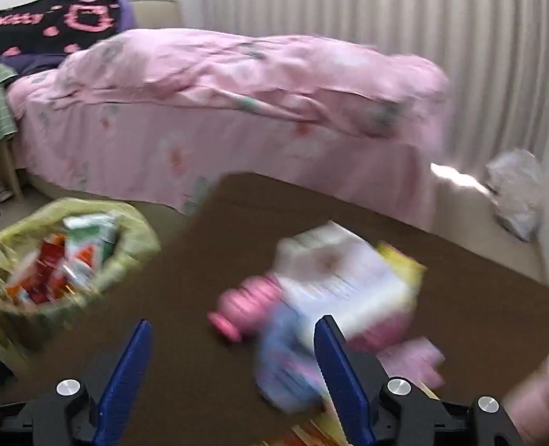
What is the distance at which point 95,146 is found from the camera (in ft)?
2.860

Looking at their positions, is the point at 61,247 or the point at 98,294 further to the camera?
the point at 61,247

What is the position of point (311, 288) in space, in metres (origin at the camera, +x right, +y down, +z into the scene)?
(0.029, 0.050, 0.248)

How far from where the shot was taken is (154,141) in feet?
2.344

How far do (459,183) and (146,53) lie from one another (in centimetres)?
195.7

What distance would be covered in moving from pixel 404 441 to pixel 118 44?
35.08 inches

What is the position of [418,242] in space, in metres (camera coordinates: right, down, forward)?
(0.187, 0.023, 0.393)

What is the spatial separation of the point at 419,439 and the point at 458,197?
6.405 ft

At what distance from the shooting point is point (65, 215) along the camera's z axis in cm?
38.9

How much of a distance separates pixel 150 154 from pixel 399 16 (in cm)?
191.9

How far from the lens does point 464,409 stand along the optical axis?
0.231ft

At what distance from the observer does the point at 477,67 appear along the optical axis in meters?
1.591

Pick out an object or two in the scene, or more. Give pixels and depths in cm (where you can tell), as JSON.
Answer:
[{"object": "pink quilt", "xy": [233, 99], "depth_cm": 55.7}, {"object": "white plastic bag", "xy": [518, 187]}, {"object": "pink cup", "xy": [548, 398]}, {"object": "pink toy", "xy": [248, 304], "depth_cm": 24.0}]

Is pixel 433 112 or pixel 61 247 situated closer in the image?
pixel 61 247

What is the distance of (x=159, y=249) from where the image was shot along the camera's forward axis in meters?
0.307

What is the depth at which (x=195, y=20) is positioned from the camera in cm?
238.6

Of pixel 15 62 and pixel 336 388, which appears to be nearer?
pixel 336 388

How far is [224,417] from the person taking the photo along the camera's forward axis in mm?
182
